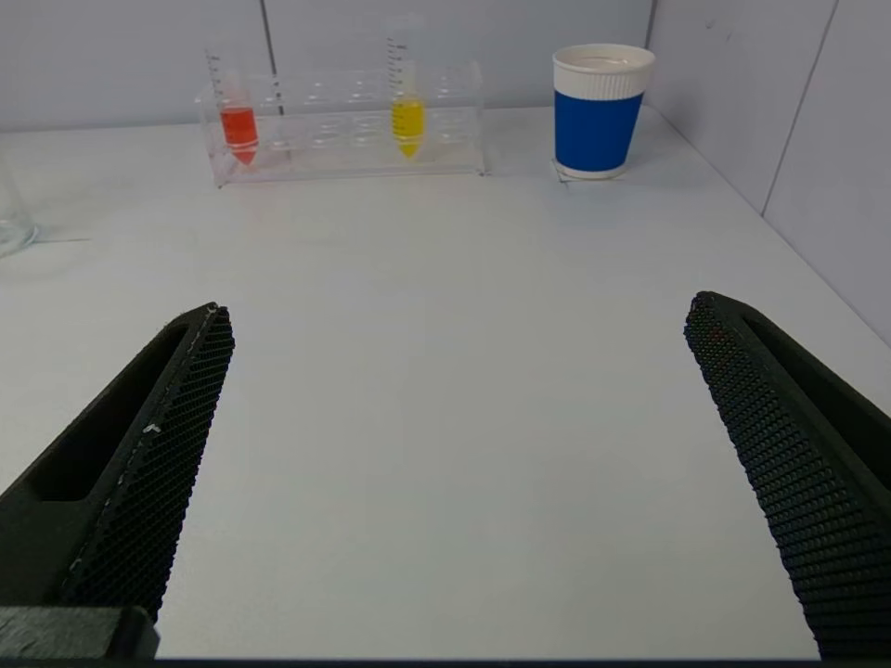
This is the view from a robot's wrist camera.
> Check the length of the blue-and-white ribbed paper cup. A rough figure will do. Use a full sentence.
Measured end to end, the blue-and-white ribbed paper cup is approximately 108 millimetres.
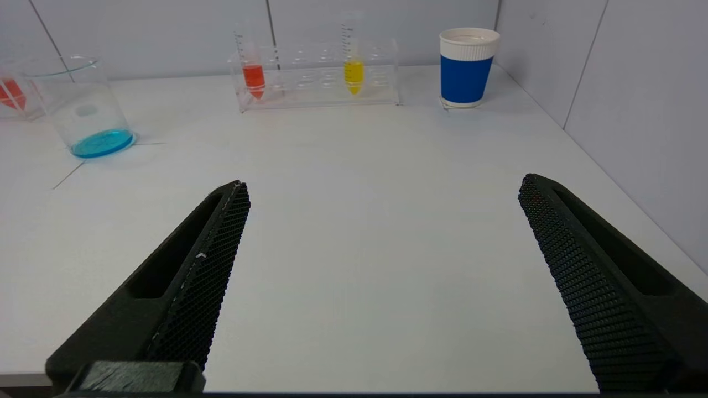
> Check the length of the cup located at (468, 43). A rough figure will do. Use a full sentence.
Measured end to end, the cup located at (468, 43) is approximately 108 millimetres.
